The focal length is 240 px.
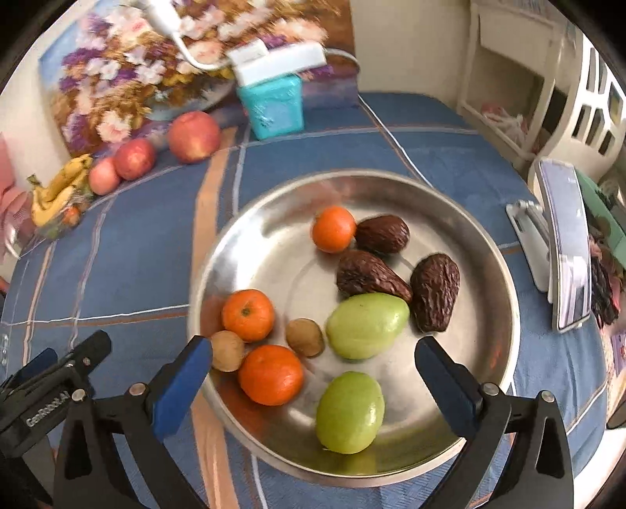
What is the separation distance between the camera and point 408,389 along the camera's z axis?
5.50 inches

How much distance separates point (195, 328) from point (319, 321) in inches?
3.40

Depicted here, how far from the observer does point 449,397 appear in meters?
0.07

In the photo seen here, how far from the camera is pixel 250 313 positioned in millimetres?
149

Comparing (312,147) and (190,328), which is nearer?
(190,328)

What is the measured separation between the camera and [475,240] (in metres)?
0.16

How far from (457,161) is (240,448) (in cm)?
37.6

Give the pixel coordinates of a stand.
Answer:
[563, 251]

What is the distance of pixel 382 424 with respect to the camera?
5.06 inches

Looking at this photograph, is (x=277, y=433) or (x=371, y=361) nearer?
(x=277, y=433)

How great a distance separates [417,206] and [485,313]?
0.11m

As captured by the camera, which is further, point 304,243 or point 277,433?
point 304,243

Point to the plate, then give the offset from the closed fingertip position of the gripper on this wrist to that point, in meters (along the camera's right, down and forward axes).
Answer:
(489,251), offset (0.137, -0.050, 0.020)

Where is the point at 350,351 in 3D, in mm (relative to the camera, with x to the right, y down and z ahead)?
(22, 48, 133)

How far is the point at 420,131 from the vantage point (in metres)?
0.28

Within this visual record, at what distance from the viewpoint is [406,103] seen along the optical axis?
0.34 meters

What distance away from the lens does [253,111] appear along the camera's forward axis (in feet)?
0.84

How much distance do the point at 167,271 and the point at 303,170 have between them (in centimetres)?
17.4

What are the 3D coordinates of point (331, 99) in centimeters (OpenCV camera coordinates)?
(3.1, -27.7, 32.2)
